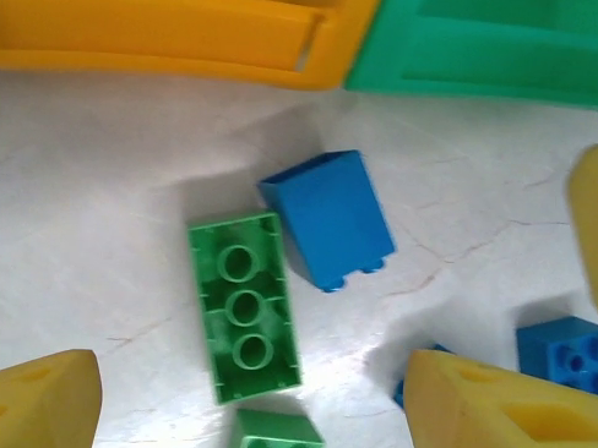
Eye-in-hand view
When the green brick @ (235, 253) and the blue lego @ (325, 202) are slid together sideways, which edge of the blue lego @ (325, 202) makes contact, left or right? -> left
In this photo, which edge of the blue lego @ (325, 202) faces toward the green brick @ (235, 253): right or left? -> left
